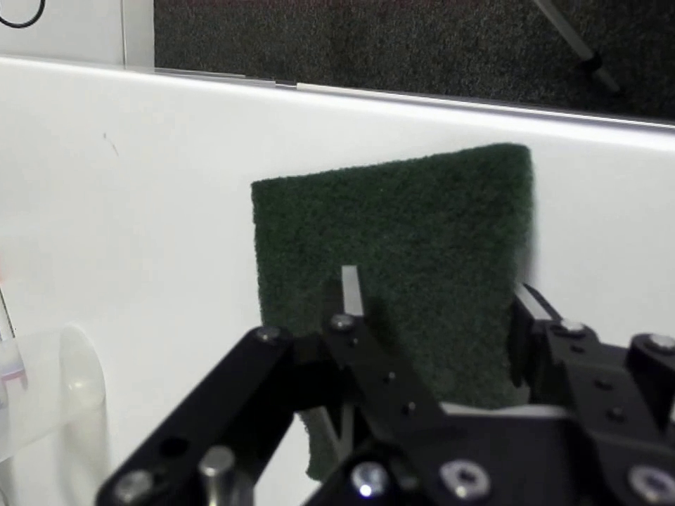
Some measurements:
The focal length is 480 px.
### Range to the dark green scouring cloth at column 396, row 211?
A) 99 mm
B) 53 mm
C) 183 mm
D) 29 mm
C) 183 mm

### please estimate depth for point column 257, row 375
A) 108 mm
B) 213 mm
A) 108 mm

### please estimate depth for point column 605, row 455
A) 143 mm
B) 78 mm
B) 78 mm

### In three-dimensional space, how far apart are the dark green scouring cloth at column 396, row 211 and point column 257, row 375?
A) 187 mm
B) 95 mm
B) 95 mm

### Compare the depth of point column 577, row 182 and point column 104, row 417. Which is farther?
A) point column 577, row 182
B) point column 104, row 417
B) point column 104, row 417

